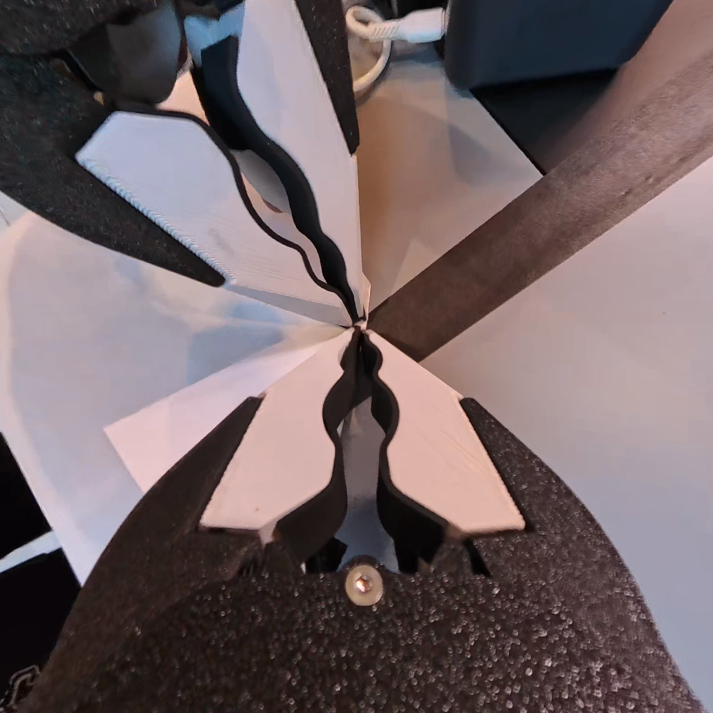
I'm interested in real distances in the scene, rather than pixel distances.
The vector from the spot at pixel [21, 312] to the spot at pixel [613, 258] has a length of 30.2 centimeters.
Checking the spot at pixel [333, 191] against the spot at pixel [21, 312], the farther from the camera turns out to be the spot at pixel [21, 312].
The image puts the spot at pixel [429, 364] at a depth of 15.0 centimeters.
Between the spot at pixel [395, 223] and the spot at pixel [39, 539], the one lying at greater depth is the spot at pixel [39, 539].
As the crow flies, the spot at pixel [485, 94] to the spot at pixel [39, 539] is 71.5 centimeters.
In camera coordinates, the spot at pixel [613, 258] has a depth of 13.7 centimeters.
